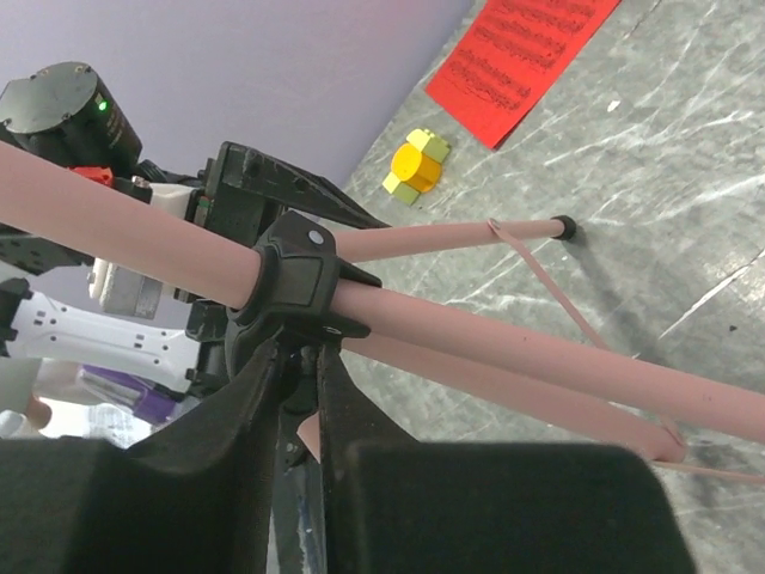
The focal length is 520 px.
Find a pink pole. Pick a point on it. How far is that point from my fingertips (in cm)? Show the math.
Where the fingertips would meet: pixel (300, 350), depth ≈ 14.9 cm
Pink pole: pixel (707, 403), depth ≈ 15.0 cm
Ahead = object depth - fingertip depth = 15.0 - 14.9 = 0.1 cm
Right of the fingertips ≈ 11.9 cm
Down from the fingertips ≈ 1.6 cm
Straight-line distance = sqrt(ahead^2 + right^2 + down^2) = sqrt(0.1^2 + 11.9^2 + 1.6^2) = 12.0 cm
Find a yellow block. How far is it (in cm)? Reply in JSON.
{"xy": [414, 168], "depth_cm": 58.6}
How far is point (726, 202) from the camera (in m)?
0.324
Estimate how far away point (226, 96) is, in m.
0.724
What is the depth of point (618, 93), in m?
0.424
